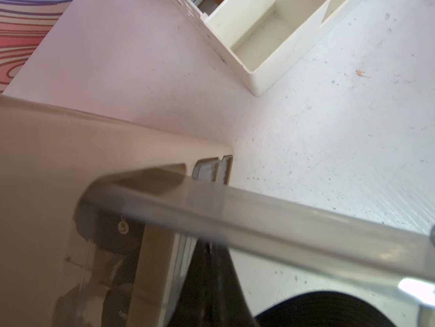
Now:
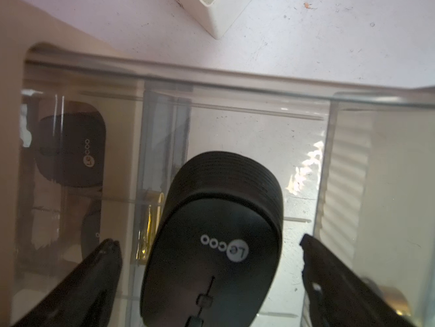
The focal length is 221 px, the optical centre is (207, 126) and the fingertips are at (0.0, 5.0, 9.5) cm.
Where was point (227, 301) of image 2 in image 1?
out of view
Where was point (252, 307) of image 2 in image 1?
out of view
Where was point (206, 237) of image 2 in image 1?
out of view
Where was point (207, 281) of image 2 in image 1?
out of view
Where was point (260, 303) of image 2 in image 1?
out of view
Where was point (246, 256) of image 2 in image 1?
out of view
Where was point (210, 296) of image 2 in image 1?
out of view
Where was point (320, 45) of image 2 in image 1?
[373, 116]
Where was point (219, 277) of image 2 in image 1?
out of view
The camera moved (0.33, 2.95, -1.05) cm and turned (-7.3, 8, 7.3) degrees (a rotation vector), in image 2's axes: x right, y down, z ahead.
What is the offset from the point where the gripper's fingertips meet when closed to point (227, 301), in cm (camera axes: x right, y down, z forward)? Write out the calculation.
In image 1: out of view, so can't triangulate
Depth by eye ≈ 10.0 cm
Right of the camera ≈ 0.9 cm
Down from the camera ≈ 7.4 cm
From the fingertips = (right, down, depth) - fingertips = (0.9, 7.4, 10.0) - (0.0, 5.0, 9.5) = (0.9, 2.4, 0.5) cm
Between the fingers? no
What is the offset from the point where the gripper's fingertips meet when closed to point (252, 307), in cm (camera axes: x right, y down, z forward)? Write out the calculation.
In image 1: out of view, so can't triangulate
Depth by eye ≈ 10.0 cm
Right of the camera ≈ 2.0 cm
Down from the camera ≈ 7.7 cm
From the fingertips = (right, down, depth) - fingertips = (2.0, 7.7, 10.0) - (0.0, 5.0, 9.5) = (2.0, 2.7, 0.5) cm
Between the fingers? no
